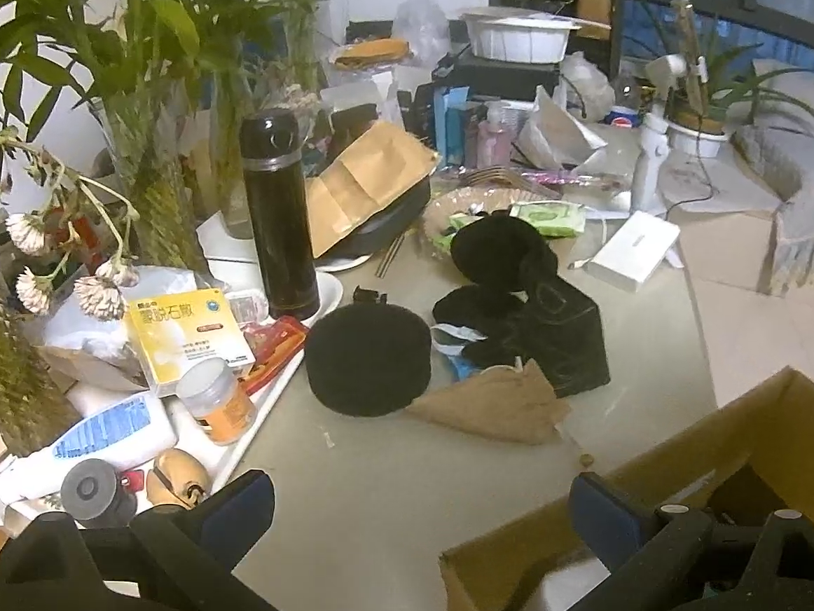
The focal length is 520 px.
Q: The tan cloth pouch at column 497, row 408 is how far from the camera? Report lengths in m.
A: Depth: 0.465 m.
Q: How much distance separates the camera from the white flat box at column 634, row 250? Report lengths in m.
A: About 0.665 m.
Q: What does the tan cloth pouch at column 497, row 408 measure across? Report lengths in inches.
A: I'd estimate 2.5 in.
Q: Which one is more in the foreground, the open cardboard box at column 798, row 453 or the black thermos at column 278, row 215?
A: The open cardboard box, I think.
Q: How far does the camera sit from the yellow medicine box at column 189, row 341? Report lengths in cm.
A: About 47.0 cm.
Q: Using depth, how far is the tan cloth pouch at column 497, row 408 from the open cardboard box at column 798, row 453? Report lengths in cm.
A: About 26.4 cm.
